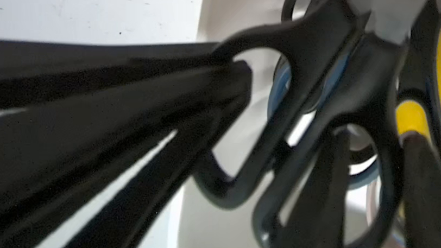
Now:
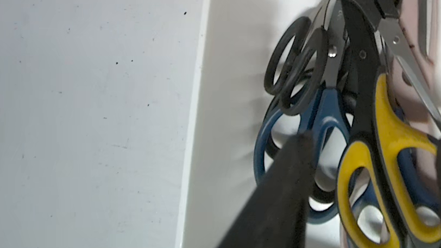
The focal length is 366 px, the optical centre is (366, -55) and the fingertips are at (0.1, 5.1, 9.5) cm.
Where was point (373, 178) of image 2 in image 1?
[430, 143]
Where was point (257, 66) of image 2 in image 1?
out of view
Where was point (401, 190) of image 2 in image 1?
out of view
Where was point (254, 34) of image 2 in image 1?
out of view
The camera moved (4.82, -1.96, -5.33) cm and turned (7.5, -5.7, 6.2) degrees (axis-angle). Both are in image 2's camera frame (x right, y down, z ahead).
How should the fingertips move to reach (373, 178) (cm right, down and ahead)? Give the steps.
Same point in image 1: (430, 143)
Lens distortion: small
Without the rotation = (430, 143) rotated by (-7.5, 5.7, -6.2) degrees = (502, 205)
Parallax in x = 502 − 373 = 129 px
Pixels from centre = 502 − 366 = 136 px
Depth = (focal length × move right − pixels from centre × move ahead) ÷ parallax = (366 × 4.82 − 136 × (-5.33)) ÷ 129 = (1764.12 − (-724.88)) ÷ 129 = 2489 ÷ 129 = 19.3 cm
Right of the camera ≈ 0.4 cm
Down from the camera ≈ 11.5 cm
From the fingertips = (right, down, depth) − fingertips = (0.4, 11.5, 19.3) − (0.1, 5.1, 9.5) = (0.3, 6.4, 9.8) cm
Between the fingers? no
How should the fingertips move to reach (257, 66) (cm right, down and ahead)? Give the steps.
Same point in image 1: out of view, so can't triangulate
Estimated depth ≈ 24.9 cm
Right of the camera ≈ -7.4 cm
Down from the camera ≈ 7.7 cm
From the fingertips = (right, down, depth) − fingertips = (-7.4, 7.7, 24.9) − (0.1, 5.1, 9.5) = (-7.5, 2.6, 15.4) cm
Between the fingers? no
